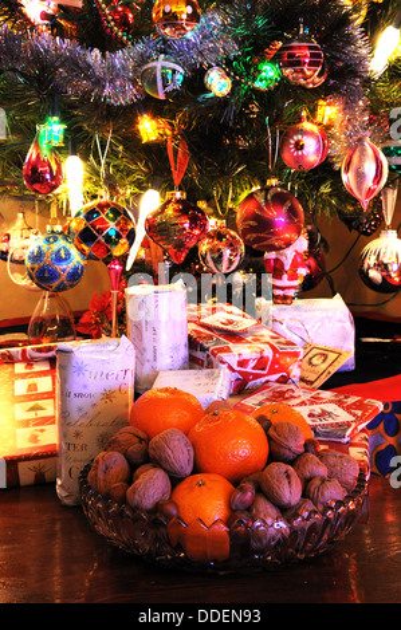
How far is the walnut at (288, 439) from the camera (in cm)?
58.9
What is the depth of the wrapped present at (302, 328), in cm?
116.9
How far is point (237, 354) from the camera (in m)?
0.954
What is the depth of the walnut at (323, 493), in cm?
54.2
